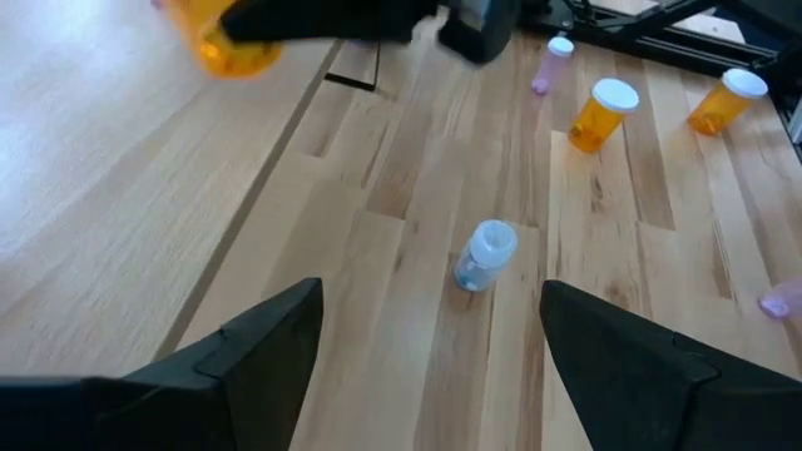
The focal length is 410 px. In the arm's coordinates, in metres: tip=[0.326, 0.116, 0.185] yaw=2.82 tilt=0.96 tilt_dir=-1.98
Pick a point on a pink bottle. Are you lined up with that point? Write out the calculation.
Pink bottle: pixel (560, 48)
Where the gripper would land if lowered vertically: (381, 428)
Offset right in the picture ≈ 0.182 m
Offset up in the picture ≈ 0.380 m
Picture right, in the arm's axes = (cos(yaw), sin(yaw)) = (cos(2.82), sin(2.82)) = (-0.949, 0.316)
Picture up, in the arm's axes = (-sin(yaw), cos(yaw)) = (-0.316, -0.949)
Move = offset right · picture right + offset up · picture up = 0.182 · (-0.949, 0.316) + 0.380 · (-0.316, -0.949) = (-0.293, -0.303) m
Goal = tip + move = (0.326, 0.116) + (-0.293, -0.303) = (0.033, -0.187) m
Distance to move = √((-0.293)² + (-0.303)²) = 0.421 m
Lined up (within 0.02 m)? 0.421 ≥ 0.02, so no
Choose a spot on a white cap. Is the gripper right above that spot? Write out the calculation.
White cap: pixel (614, 93)
Where the gripper would land if lowered vertically: (381, 428)
Offset right in the picture ≈ 0.223 m
Offset up in the picture ≈ 0.304 m
Picture right, in the arm's axes = (cos(yaw), sin(yaw)) = (cos(2.82), sin(2.82)) = (-0.949, 0.316)
Picture up, in the arm's axes = (-sin(yaw), cos(yaw)) = (-0.316, -0.949)
Move = offset right · picture right + offset up · picture up = 0.223 · (-0.949, 0.316) + 0.304 · (-0.316, -0.949) = (-0.308, -0.218) m
Goal = tip + move = (0.326, 0.116) + (-0.308, -0.218) = (0.018, -0.102) m
Distance to move = √((-0.308)² + (-0.218)²) = 0.377 m
Lined up (within 0.02 m)? 0.377 ≥ 0.02, so no
